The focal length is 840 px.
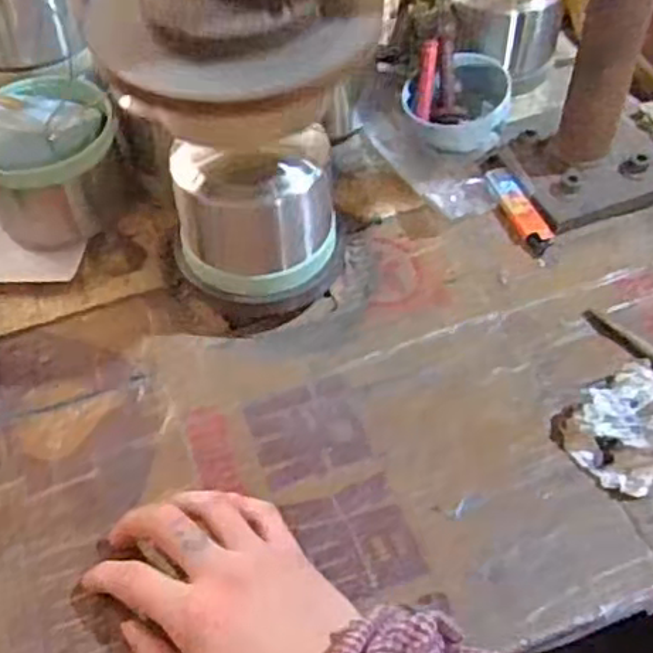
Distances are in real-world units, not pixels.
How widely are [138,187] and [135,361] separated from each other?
14.8 cm

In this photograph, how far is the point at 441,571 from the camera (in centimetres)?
48.6

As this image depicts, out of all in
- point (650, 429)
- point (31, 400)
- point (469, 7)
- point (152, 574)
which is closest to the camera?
point (152, 574)

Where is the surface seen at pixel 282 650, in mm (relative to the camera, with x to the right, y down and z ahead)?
(-21, 154, 411)

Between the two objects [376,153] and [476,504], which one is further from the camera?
[376,153]

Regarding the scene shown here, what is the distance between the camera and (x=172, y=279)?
614mm

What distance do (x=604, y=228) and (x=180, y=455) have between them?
13.50 inches

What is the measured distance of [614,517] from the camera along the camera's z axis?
50.2cm

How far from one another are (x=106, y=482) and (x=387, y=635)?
0.208 m

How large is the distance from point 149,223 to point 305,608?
0.336m

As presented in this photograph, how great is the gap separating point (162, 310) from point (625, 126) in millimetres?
402

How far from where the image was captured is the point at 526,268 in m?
0.606

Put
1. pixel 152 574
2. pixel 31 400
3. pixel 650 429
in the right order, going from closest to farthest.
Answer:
pixel 152 574 < pixel 650 429 < pixel 31 400

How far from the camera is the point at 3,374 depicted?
0.567 metres

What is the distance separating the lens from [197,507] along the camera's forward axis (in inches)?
18.12

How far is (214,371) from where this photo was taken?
568 mm

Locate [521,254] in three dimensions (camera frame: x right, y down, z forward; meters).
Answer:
(0.141, -0.052, 0.613)

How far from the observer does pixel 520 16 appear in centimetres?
67.1

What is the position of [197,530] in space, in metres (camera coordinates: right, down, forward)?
(-0.068, 0.107, 0.448)

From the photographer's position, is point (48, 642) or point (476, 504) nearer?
point (48, 642)

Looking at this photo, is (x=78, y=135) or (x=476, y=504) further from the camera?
(x=78, y=135)

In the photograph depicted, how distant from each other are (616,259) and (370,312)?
0.598 feet

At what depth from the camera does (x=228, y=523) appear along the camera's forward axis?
0.460m
